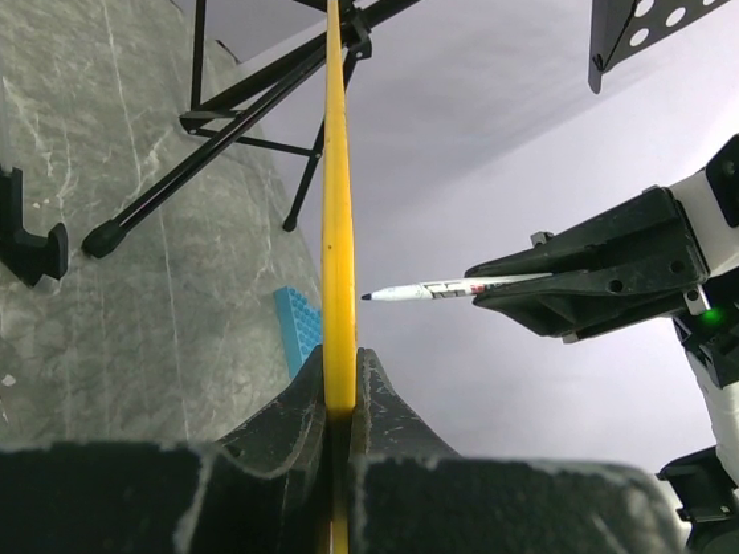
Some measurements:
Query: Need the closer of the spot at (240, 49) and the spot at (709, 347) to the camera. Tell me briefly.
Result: The spot at (709, 347), by the look of it.
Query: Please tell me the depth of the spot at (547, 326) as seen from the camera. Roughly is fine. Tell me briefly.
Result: It's about 330 millimetres away.
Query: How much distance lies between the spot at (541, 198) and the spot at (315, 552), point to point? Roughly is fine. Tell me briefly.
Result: approx 809 millimetres
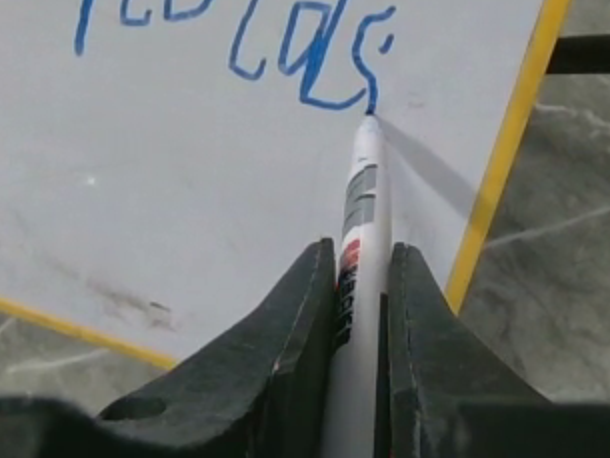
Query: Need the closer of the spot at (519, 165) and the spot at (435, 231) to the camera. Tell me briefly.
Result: The spot at (435, 231), by the look of it.
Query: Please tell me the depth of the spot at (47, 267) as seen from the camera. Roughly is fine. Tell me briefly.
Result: It's about 272 millimetres away.
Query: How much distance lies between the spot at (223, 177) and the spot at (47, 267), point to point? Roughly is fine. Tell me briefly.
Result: approx 79 millimetres
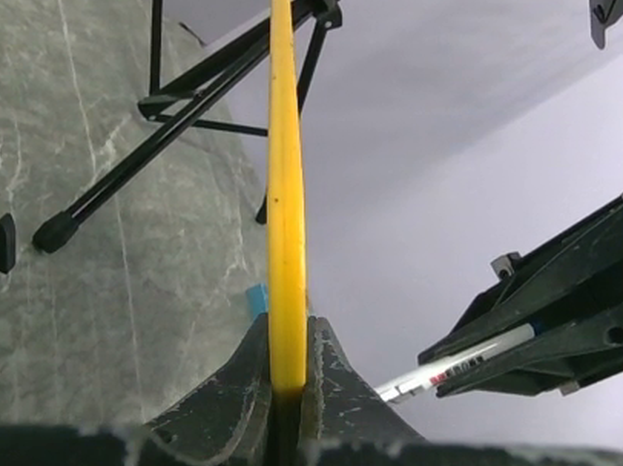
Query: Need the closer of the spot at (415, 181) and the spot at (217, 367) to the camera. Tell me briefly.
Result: The spot at (217, 367), by the look of it.
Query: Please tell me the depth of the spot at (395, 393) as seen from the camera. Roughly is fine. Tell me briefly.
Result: It's about 247 millimetres away.
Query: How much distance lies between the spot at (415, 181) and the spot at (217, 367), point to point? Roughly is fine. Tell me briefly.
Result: approx 445 millimetres
